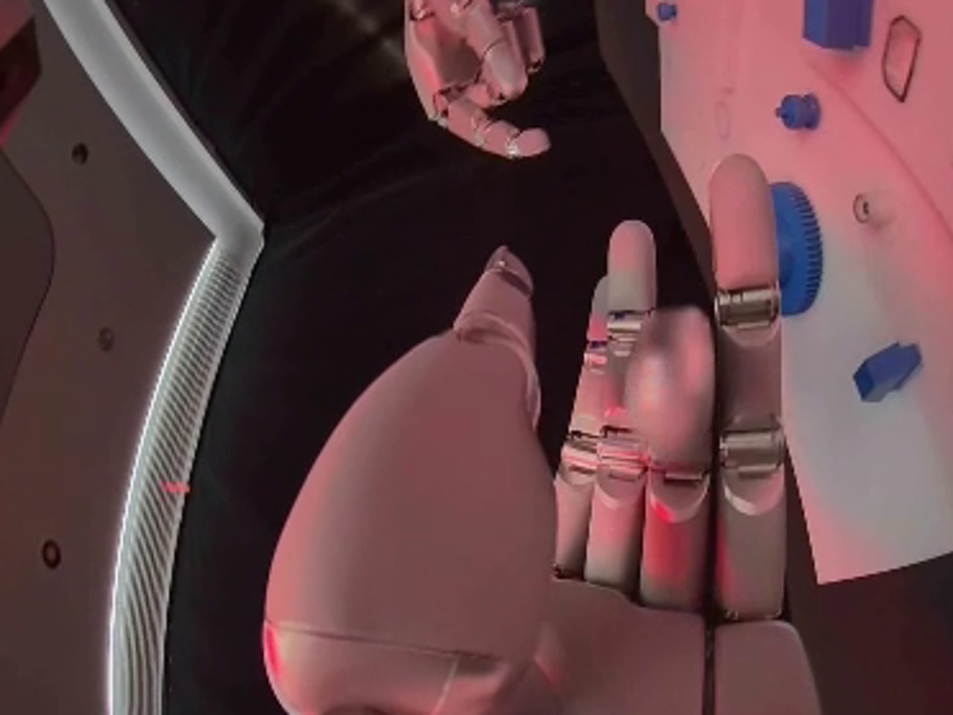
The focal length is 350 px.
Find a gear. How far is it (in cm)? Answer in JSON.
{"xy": [795, 249], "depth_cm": 14.4}
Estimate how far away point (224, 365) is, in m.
1.118
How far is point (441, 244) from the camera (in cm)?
94.9
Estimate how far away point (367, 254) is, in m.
1.047
